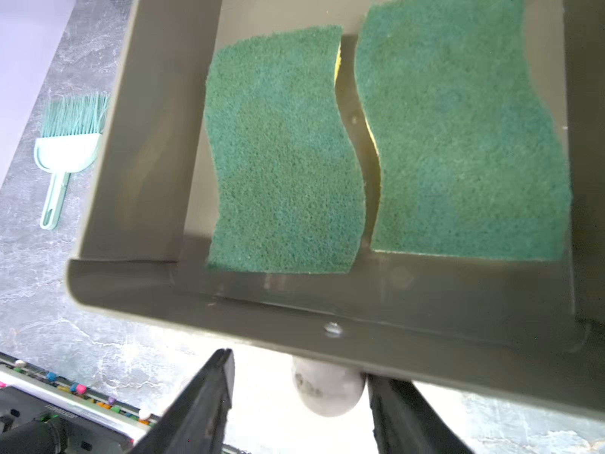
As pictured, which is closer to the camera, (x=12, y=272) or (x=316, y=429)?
(x=316, y=429)

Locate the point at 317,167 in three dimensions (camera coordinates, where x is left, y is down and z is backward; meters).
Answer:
(-0.007, -0.026, -0.118)

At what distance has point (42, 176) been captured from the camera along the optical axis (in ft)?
1.232

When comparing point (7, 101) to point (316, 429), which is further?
point (7, 101)

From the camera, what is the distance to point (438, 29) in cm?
11.5

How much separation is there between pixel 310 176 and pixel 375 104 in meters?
0.042

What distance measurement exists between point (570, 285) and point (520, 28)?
0.338 ft

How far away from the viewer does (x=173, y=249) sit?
0.140 metres

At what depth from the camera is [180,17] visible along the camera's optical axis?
0.131 meters

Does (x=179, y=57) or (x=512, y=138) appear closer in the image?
(x=512, y=138)

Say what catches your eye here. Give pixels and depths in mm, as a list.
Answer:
- pale round knob [325, 392]: 86 mm
- mint hand brush [68, 149]: 369 mm

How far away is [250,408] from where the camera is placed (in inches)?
10.07

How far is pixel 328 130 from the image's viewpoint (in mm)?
119

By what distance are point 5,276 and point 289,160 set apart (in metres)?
0.481

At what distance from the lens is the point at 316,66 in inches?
4.92

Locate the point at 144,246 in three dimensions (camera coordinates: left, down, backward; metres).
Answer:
(0.077, 0.009, -0.122)

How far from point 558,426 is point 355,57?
11.85 inches

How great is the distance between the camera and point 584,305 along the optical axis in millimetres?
104
